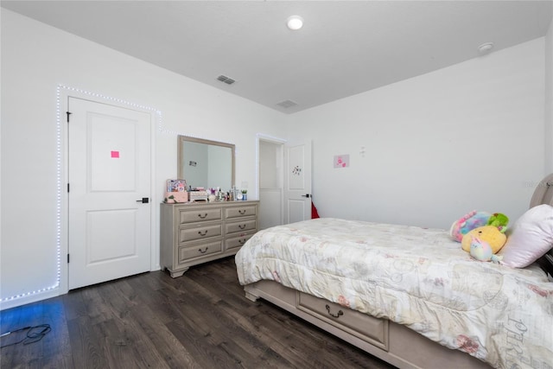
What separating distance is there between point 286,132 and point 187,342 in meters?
4.03

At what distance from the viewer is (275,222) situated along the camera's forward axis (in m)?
4.91

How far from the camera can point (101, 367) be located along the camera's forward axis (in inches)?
53.9

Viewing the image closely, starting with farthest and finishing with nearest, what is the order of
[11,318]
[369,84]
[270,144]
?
1. [270,144]
2. [369,84]
3. [11,318]

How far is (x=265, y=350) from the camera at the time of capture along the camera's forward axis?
152 cm

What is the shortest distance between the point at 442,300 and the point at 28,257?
11.1 feet

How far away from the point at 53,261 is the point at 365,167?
4.11 meters

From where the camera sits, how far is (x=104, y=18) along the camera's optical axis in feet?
6.93

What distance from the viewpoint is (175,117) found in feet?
10.2

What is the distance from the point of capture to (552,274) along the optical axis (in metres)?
1.07

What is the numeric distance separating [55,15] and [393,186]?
14.3 feet

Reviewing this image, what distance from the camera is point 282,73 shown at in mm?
3064

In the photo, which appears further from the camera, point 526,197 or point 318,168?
point 318,168

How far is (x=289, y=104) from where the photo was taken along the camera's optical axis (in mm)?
4191

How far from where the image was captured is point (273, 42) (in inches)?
95.2

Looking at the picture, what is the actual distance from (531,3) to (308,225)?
9.07 feet

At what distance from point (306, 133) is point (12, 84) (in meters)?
3.89

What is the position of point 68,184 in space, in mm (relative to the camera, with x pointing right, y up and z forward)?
(-2189, 0, 2311)

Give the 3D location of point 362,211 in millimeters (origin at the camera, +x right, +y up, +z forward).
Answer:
(1421, -443, 3627)

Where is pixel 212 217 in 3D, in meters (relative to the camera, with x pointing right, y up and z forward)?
(-0.90, -0.46, 3.06)

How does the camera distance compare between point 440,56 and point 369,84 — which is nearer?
point 440,56

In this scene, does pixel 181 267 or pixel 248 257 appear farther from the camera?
pixel 181 267

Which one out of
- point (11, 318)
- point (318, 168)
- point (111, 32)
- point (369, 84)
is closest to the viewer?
point (11, 318)
